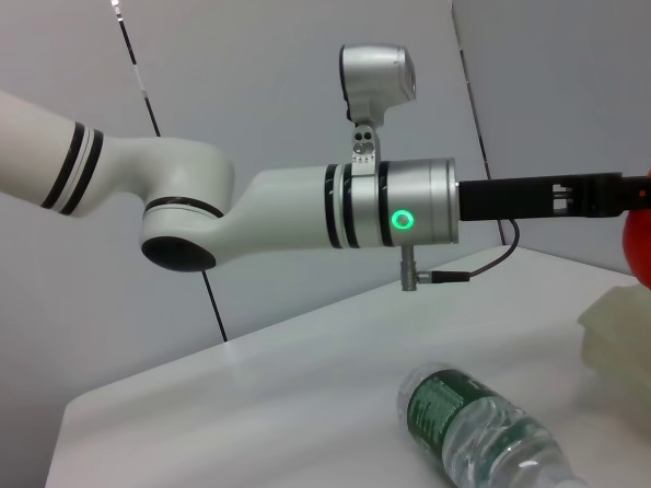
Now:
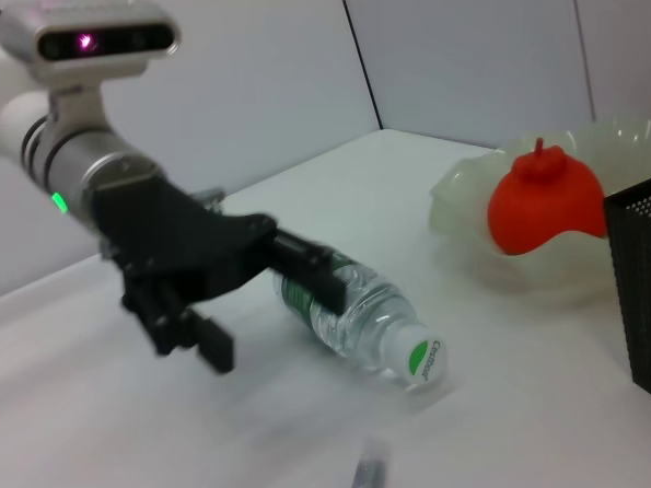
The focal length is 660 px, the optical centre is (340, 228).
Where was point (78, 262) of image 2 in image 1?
[187, 354]
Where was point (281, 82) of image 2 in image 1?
hidden
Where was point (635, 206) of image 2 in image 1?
out of view
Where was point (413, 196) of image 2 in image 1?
[545, 320]
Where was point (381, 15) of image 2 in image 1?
[514, 131]
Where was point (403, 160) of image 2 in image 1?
[531, 279]
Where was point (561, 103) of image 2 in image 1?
out of view
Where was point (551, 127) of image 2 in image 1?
out of view
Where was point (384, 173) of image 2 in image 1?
[510, 292]
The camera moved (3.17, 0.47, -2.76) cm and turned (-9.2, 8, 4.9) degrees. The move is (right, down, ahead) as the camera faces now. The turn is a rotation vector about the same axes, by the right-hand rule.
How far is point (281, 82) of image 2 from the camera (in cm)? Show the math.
Match in image 1: hidden, so can't triangulate
Depth: about 87.8 cm
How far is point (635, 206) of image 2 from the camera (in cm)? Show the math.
Match in image 1: out of view, so can't triangulate
Depth: about 31.6 cm
